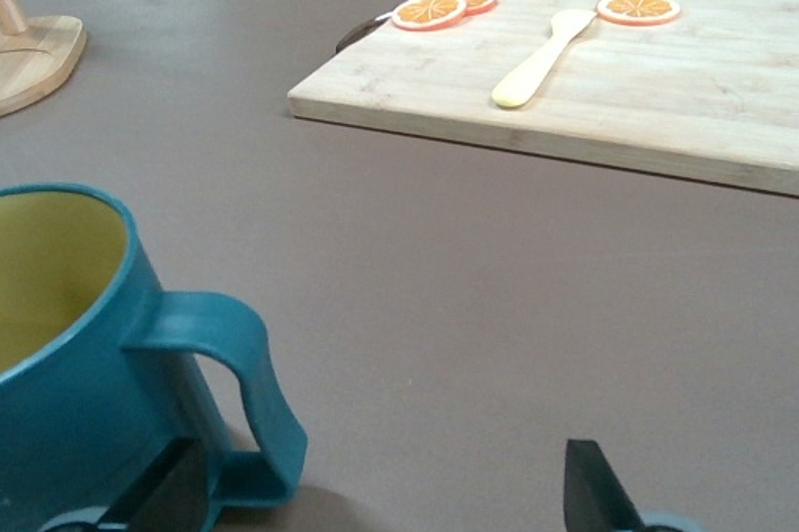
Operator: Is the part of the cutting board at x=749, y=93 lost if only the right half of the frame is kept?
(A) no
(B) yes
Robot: (A) no
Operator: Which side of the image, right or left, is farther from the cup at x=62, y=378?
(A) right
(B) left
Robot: (A) right
